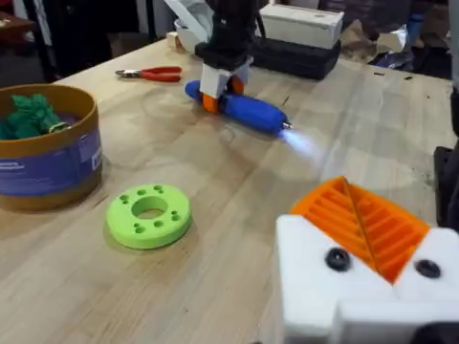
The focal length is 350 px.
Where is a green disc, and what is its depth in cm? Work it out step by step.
Location: (149, 211)
Opposite edges: (107, 216), (190, 216)
Apparent size = 190 - 107 = 83 px
Actual size ≈ 8.6 cm
Distance = focal length · actual size / apparent size = 350 · 8.6 / 83 = 36.3 cm
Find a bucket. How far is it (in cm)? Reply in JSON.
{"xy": [38, 171], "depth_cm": 35.4}
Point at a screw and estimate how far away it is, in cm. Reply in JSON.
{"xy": [342, 267], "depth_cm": 10.5}
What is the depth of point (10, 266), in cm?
33.0
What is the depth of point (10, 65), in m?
2.958
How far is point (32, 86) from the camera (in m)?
0.424
